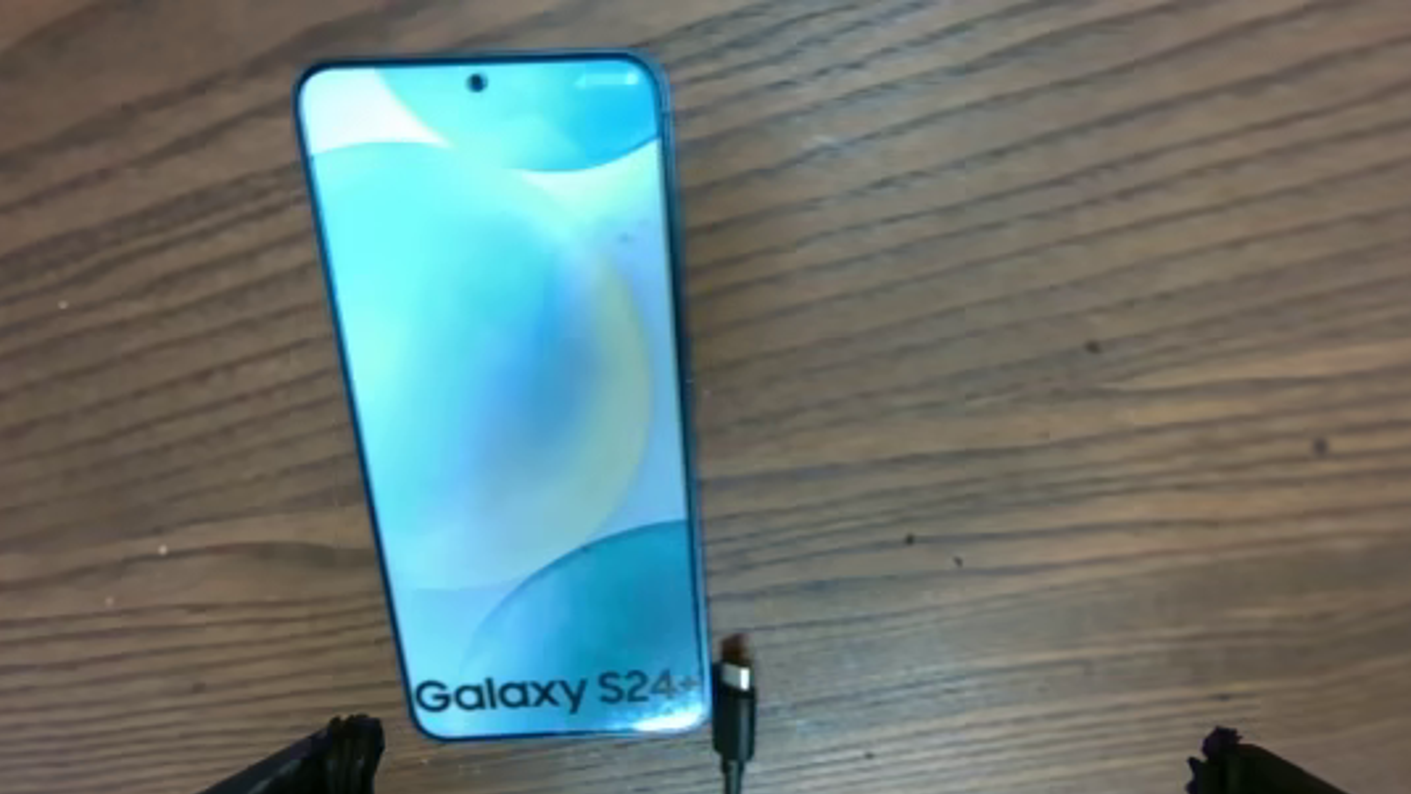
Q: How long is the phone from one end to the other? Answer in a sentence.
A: The longest side of the phone is approximately 15.5 centimeters.
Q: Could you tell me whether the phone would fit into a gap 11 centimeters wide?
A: yes
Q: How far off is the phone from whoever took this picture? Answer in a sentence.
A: The phone appears at a camera distance of 17.4 centimeters.
